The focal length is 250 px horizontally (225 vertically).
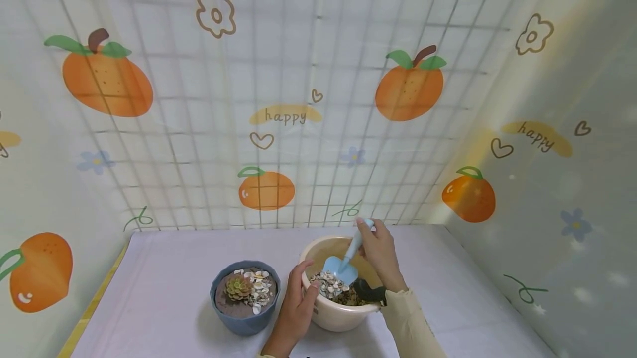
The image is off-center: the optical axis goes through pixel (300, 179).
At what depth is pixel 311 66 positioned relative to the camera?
0.49 meters

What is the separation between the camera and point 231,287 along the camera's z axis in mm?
493

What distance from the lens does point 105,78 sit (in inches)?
18.70

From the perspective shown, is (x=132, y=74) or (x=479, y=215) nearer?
(x=132, y=74)

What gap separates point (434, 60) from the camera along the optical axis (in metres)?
0.50

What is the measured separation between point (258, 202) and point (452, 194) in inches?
23.40

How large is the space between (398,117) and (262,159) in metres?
0.35

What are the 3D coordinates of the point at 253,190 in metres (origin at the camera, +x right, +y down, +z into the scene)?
(-0.130, 0.033, 0.687)

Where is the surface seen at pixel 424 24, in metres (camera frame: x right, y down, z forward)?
(0.228, -0.316, 0.452)

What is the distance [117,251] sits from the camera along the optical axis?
0.69 meters

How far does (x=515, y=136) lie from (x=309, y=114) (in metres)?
0.50

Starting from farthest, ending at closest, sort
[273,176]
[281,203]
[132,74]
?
1. [281,203]
2. [273,176]
3. [132,74]

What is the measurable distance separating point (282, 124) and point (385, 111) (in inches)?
9.28

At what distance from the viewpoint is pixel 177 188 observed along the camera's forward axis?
667 millimetres

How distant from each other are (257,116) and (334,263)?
0.39m

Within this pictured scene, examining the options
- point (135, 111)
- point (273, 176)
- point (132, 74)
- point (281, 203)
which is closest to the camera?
point (132, 74)

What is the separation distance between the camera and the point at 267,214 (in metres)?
0.76

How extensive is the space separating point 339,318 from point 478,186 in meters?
0.55

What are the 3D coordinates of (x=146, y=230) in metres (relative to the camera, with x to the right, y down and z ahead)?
(-0.470, 0.171, 0.755)

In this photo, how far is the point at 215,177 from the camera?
2.141 feet

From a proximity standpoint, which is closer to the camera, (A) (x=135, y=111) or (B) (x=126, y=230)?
(A) (x=135, y=111)

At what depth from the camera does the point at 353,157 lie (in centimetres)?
63.3

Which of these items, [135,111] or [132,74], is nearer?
[132,74]
